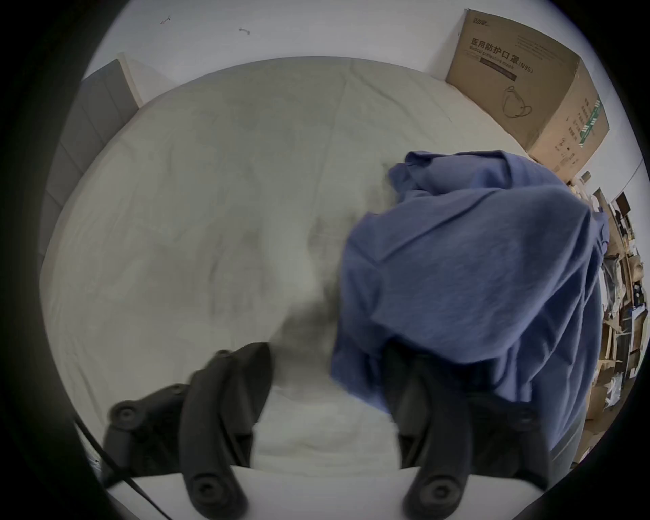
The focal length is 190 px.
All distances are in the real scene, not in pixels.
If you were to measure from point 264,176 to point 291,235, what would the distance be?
72mm

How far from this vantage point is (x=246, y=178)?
0.160 m

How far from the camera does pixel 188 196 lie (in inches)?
5.95

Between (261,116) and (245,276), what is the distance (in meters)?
0.232

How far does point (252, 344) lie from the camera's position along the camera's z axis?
9.6cm

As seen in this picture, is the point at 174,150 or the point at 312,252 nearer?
the point at 312,252

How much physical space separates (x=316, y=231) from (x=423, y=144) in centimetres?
19.5

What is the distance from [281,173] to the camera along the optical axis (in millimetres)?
163

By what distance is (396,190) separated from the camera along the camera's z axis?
160 millimetres

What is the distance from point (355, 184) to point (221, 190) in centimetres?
12.3

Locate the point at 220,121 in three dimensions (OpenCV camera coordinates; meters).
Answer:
(-0.158, -0.212, 0.212)

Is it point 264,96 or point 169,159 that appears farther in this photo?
point 264,96

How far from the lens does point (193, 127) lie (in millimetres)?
211

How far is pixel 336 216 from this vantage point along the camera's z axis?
0.479 feet

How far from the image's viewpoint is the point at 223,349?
105 millimetres

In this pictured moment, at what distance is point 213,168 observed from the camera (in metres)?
0.167

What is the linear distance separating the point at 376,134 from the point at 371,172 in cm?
7.8

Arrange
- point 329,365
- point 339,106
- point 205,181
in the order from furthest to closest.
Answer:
point 339,106 > point 205,181 > point 329,365

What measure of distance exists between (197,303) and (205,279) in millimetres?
19

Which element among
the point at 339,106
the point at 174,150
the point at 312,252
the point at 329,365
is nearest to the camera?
the point at 329,365

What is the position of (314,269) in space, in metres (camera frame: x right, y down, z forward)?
(-0.007, 0.006, 0.129)

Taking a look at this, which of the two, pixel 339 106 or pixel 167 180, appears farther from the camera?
pixel 339 106

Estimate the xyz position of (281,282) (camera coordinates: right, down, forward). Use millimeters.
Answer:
(-29, 15, 124)
